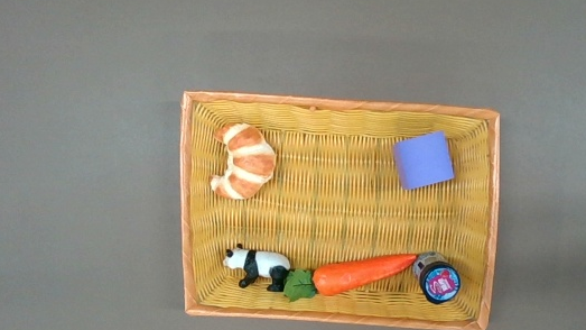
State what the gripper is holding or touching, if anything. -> No gripper is visible, and nothing appears to be held.
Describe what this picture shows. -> A woven basket on a grey surface holds a croissant, a purple block, a toy panda, a carrot with a green top and a small dark round container.
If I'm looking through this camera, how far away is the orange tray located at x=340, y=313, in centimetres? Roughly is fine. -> 56 cm
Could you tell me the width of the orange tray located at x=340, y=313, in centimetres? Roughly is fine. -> 28 cm
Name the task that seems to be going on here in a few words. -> Possibly sorting or picking items
